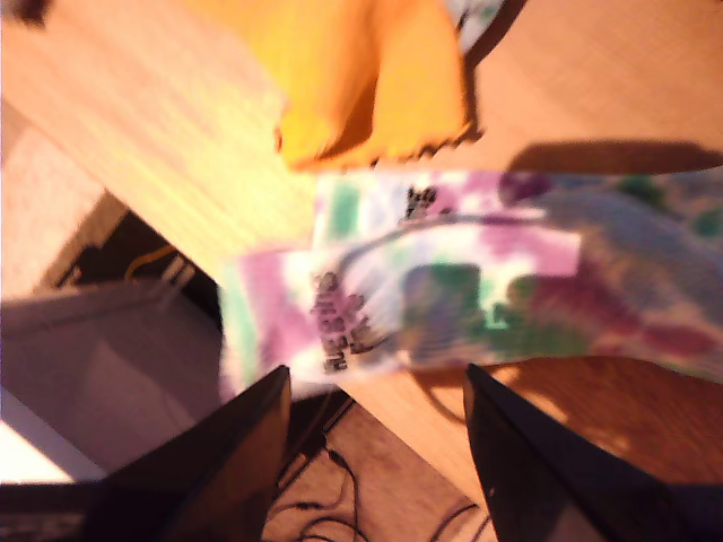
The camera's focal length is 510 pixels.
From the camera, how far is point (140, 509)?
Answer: 0.063 m.
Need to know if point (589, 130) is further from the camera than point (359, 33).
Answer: Yes.
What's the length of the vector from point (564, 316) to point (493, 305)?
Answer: 0.032 m.
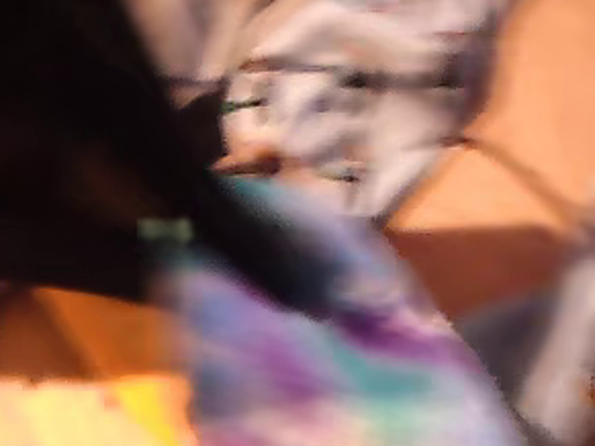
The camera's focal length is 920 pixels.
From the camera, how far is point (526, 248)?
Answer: 0.337 m.
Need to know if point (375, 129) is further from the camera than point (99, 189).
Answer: Yes.
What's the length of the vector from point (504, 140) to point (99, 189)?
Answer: 0.226 m.
